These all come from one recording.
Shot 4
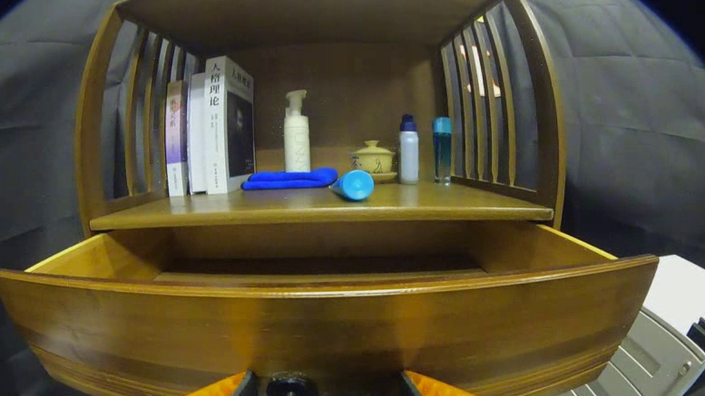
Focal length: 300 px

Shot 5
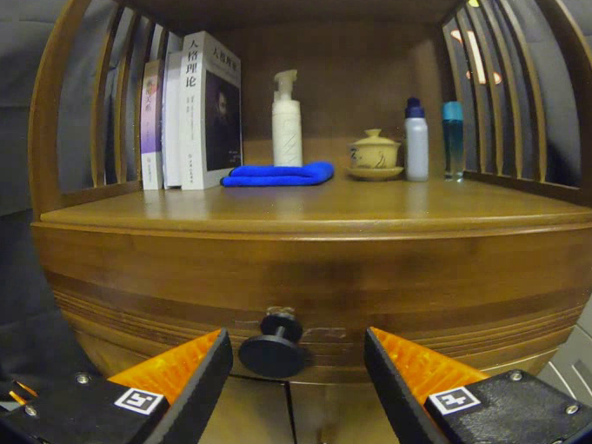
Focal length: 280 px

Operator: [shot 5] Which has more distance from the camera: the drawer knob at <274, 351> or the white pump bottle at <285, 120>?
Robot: the white pump bottle
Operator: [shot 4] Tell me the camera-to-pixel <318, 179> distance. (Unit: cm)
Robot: 45.8 cm
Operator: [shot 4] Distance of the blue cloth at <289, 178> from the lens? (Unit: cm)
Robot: 46.3 cm
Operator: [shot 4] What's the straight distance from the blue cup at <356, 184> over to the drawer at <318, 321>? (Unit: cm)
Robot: 19.5 cm
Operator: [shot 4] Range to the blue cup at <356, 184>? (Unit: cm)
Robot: 29.8 cm
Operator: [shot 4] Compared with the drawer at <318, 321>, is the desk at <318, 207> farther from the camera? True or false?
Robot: true
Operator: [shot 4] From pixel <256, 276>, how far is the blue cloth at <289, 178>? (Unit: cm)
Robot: 18.3 cm
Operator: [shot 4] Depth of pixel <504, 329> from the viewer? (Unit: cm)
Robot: 13.0 cm
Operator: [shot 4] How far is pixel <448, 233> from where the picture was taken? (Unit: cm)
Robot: 44.8 cm
